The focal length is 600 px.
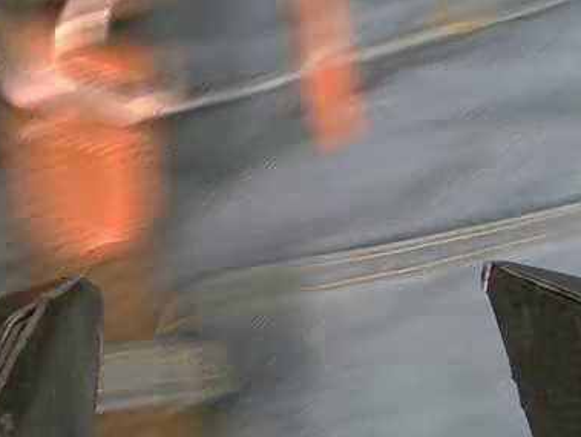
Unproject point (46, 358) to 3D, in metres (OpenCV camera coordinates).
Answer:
(-0.030, 0.017, 0.071)

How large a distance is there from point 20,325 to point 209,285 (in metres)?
0.097

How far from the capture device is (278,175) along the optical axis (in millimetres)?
182

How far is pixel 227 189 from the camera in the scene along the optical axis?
0.175 metres

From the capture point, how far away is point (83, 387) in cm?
8.5

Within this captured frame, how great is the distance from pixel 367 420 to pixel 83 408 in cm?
10.5

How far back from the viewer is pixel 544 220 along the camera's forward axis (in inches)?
8.67

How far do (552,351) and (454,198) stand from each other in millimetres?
127

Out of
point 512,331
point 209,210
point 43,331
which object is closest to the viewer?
point 43,331

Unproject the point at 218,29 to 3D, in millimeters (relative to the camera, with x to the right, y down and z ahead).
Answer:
(-23, -59, 189)

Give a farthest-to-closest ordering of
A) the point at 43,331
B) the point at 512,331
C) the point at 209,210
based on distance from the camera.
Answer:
the point at 209,210 → the point at 512,331 → the point at 43,331

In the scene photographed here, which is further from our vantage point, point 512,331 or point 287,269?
point 287,269

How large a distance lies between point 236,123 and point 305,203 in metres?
0.032

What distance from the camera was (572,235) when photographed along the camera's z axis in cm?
22.3

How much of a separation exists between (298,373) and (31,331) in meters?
0.108

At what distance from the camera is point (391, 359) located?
0.181m

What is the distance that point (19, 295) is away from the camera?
84mm

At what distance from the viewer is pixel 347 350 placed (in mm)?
176

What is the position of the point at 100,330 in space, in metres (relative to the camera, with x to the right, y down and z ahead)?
(-0.034, 0.020, 0.106)

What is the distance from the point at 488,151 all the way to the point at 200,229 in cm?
10.9

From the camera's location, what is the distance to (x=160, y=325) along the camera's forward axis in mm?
157

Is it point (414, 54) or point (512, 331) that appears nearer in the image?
point (512, 331)

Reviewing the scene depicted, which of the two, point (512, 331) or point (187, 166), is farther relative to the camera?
point (187, 166)
